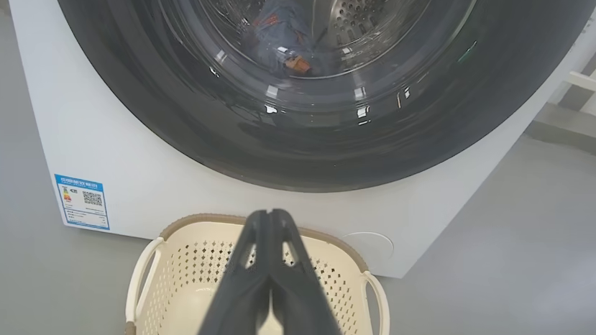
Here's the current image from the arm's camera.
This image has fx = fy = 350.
Camera distance of the point at (x=515, y=156) in centimeters? Format: JSON Answer: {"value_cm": 124}
Under 81 centimetres from the camera, the point at (x=435, y=30)? Format: JSON Answer: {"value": true}
What depth does the camera see the point at (x=523, y=39) at in centimeters? Format: JSON Answer: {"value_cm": 34}
I want to know how far the point at (x=523, y=39) is from the point at (x=354, y=269). In centimeters, please. Format: JSON Answer: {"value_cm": 34}
How far into the scene is the point at (x=354, y=269), counting from the camera in centimeters? Format: JSON Answer: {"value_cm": 50}
Tell me which of the point at (x=124, y=239) and the point at (x=500, y=71) is more distant from the lens. Format: JSON Answer: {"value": "point at (x=124, y=239)"}
For this image, is the point at (x=289, y=136) less than 16 centimetres away from the camera? Format: JSON Answer: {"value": false}
